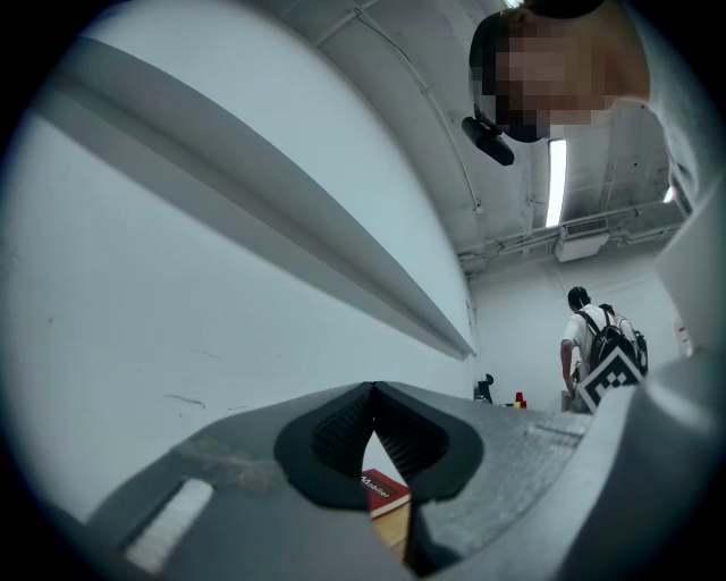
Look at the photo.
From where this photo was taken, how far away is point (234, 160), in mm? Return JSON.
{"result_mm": 269}
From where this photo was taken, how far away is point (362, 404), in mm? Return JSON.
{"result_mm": 89}
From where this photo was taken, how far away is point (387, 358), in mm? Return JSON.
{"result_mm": 691}
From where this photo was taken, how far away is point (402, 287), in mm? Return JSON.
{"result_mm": 733}
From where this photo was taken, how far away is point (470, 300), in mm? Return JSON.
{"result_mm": 2648}
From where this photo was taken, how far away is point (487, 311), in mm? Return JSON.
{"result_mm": 2669}
